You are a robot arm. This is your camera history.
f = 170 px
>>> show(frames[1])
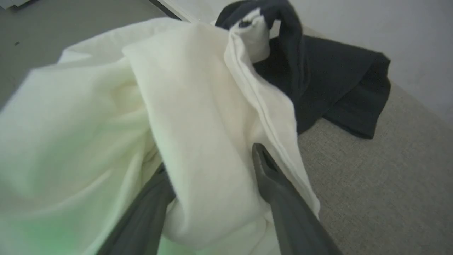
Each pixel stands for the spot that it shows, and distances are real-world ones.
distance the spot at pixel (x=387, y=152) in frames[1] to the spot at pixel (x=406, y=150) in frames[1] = 2.5 cm
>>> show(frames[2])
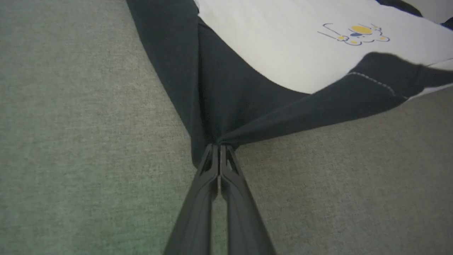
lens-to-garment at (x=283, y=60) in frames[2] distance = 17.9 cm
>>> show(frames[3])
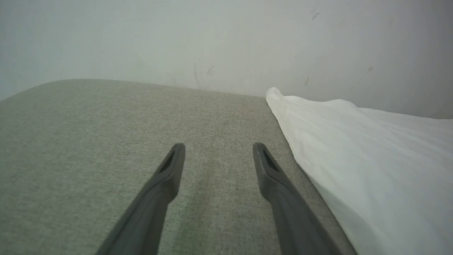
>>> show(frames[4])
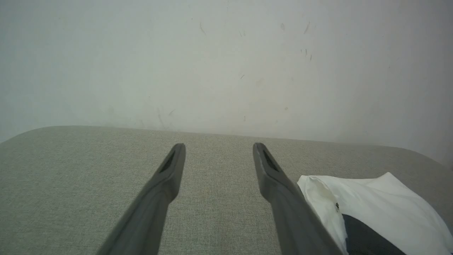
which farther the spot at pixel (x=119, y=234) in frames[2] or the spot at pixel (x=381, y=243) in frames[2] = The spot at pixel (x=381, y=243) in frames[2]
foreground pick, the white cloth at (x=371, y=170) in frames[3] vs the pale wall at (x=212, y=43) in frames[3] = The white cloth
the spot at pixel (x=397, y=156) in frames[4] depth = 43.0 cm
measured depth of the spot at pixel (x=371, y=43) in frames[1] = 28.0 cm
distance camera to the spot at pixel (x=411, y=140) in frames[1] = 17.6 cm
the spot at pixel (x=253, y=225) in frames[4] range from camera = 20.8 cm
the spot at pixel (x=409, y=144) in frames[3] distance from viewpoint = 19.6 cm
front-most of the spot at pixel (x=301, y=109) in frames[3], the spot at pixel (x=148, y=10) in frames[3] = The spot at pixel (x=301, y=109) in frames[3]
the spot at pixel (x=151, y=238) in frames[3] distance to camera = 6.0 cm
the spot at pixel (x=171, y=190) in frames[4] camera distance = 8.1 cm
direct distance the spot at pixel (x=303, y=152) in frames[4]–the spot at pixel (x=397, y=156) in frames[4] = 28.1 cm
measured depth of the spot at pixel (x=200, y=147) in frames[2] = 12.1 cm
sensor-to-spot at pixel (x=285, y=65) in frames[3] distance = 39.1 cm
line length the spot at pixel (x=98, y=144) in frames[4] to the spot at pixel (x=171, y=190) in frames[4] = 33.6 cm
